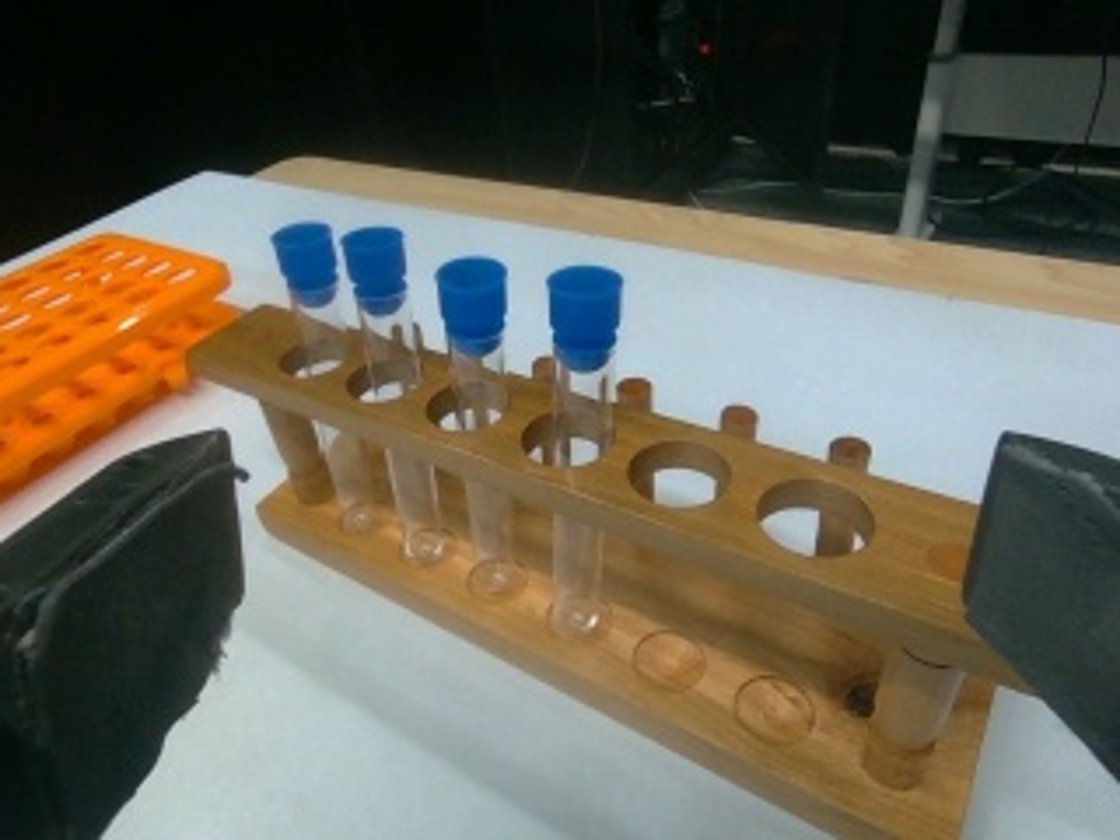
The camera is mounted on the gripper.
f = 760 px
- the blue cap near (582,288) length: 22 millimetres
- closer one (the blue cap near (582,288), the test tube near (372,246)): The blue cap
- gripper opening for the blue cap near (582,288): 14 millimetres
